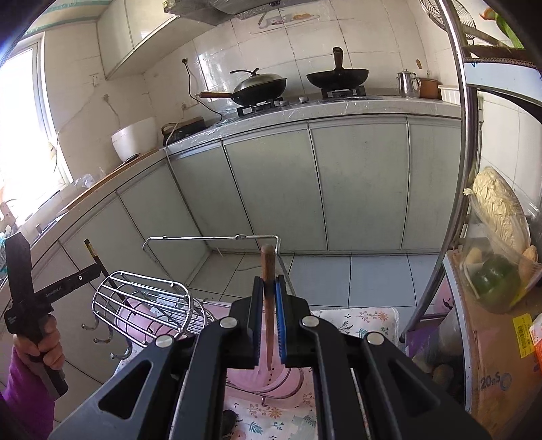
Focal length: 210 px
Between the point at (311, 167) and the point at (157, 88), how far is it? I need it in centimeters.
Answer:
151.8 centimeters
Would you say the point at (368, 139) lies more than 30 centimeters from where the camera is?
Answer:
yes
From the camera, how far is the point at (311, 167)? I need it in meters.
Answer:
0.824 meters
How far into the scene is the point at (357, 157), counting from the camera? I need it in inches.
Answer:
28.8 inches
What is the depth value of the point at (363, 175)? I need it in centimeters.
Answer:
76.9 centimeters
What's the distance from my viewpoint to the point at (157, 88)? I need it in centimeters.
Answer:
126.2 centimeters
